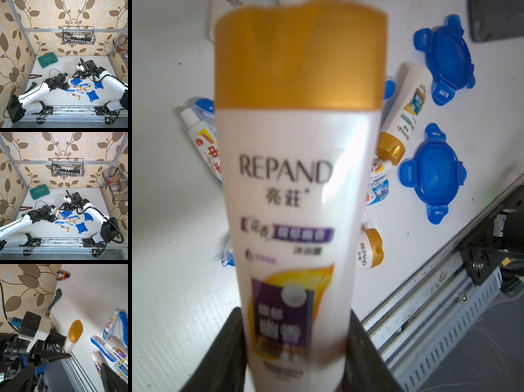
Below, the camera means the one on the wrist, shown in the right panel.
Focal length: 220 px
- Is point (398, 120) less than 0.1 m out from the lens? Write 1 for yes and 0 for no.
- 0
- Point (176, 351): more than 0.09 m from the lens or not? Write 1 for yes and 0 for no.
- 1
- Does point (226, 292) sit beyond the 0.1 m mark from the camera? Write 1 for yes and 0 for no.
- 1
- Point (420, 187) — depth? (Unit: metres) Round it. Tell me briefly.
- Seen from the camera, point (420, 187) lies at a depth of 0.31 m.
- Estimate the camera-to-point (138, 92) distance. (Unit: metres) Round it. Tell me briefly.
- The camera is separated from point (138, 92) by 0.16 m.
